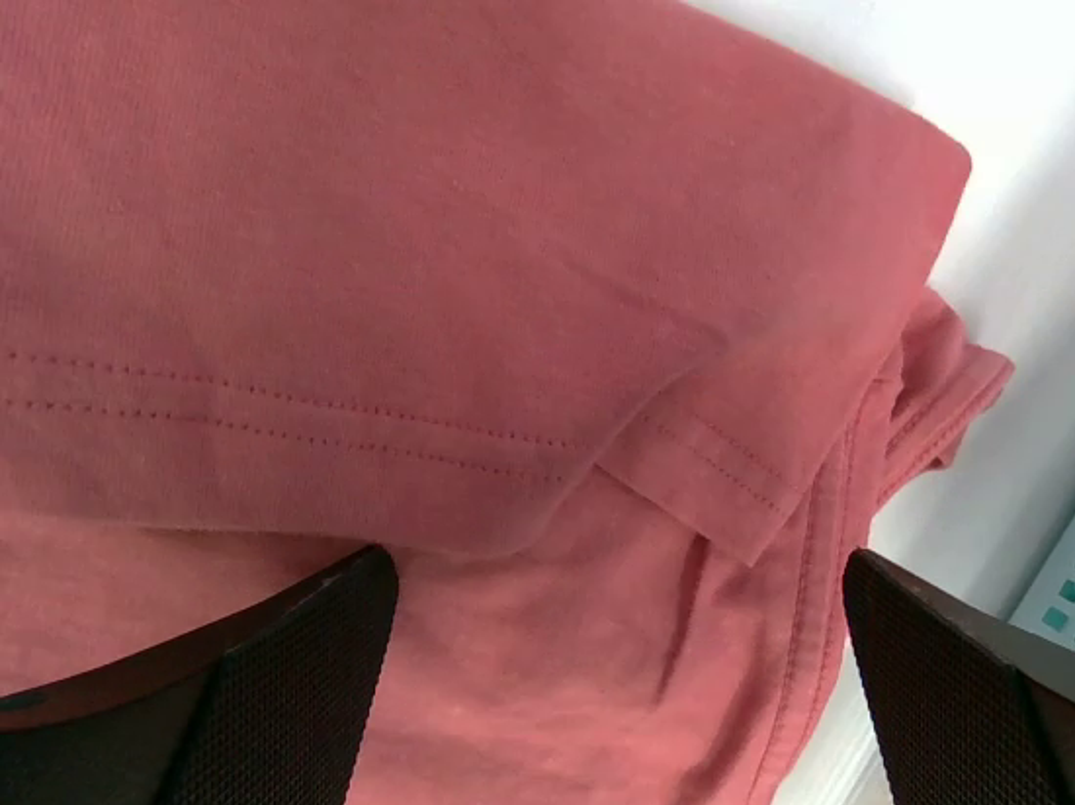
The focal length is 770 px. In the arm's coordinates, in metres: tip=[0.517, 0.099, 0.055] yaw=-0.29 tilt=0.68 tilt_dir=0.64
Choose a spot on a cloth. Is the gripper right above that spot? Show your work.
Cloth: at (532, 294)
Going straight down, the gripper lands at: (582, 529)
Offset right in the picture ≈ -0.010 m
Offset up in the picture ≈ 0.049 m
Picture right, in the arm's axes = (cos(yaw), sin(yaw)) = (cos(-0.29), sin(-0.29)) = (0.958, -0.286)
Picture up, in the arm's axes = (-sin(yaw), cos(yaw)) = (0.286, 0.958)
Move = offset right × picture right + offset up × picture up = -0.010 × (0.958, -0.286) + 0.049 × (0.286, 0.958) = (0.004, 0.050) m
New position = tip + move = (0.517, 0.099) + (0.004, 0.050) = (0.521, 0.149) m
Length of the move = √(0.004² + 0.050²) = 0.050 m
Lined up (within 0.02 m)? 0.050 ≥ 0.02, so no
